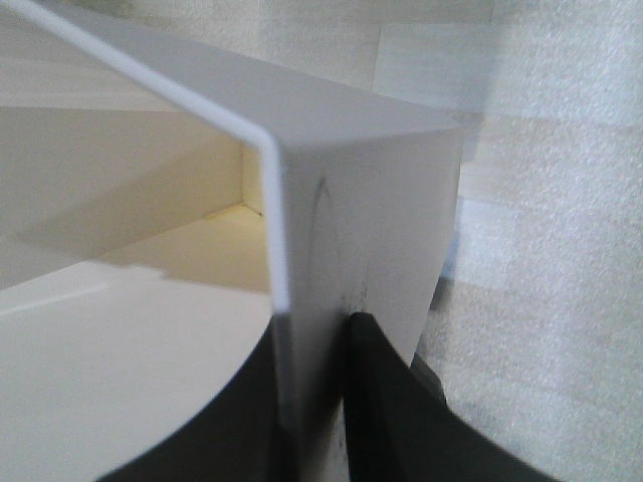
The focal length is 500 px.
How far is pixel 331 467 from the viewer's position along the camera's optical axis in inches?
4.43

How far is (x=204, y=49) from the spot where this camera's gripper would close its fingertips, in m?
0.103

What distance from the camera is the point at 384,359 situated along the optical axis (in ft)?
0.306

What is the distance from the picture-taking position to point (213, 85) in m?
0.101

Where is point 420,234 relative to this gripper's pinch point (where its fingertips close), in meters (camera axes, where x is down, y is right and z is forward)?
(-0.025, 0.046, 0.117)

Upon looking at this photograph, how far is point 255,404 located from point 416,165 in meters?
0.137

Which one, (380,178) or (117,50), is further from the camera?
(380,178)

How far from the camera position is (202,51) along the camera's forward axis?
153 millimetres

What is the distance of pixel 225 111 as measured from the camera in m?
0.084

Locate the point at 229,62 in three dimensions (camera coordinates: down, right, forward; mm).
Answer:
(-50, -29, 154)

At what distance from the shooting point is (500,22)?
0.698m

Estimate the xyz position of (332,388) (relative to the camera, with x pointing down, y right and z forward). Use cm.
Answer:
(3.5, 0.2, 10.7)

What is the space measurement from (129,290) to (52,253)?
80 millimetres

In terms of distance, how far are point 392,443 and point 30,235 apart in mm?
387

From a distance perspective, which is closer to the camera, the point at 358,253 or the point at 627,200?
the point at 358,253

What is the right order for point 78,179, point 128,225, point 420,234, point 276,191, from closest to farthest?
point 276,191 → point 420,234 → point 78,179 → point 128,225

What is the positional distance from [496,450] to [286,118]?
0.065 m

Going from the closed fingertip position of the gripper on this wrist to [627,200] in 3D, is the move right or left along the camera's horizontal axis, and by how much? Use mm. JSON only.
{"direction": "right", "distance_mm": 395}

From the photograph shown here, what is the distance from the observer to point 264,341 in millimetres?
97

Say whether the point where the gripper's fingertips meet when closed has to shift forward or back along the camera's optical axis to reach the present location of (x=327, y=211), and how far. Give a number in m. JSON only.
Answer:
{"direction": "back", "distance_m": 0.025}

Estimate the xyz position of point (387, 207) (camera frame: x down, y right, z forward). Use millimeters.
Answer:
(-5, 19, 150)

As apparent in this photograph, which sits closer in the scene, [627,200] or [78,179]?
[78,179]

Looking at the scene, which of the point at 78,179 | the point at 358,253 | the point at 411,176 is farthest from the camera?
the point at 78,179

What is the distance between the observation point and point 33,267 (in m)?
0.390

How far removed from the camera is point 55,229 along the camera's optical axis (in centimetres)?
40.8

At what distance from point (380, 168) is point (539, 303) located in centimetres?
64.9

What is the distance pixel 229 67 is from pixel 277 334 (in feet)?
0.285
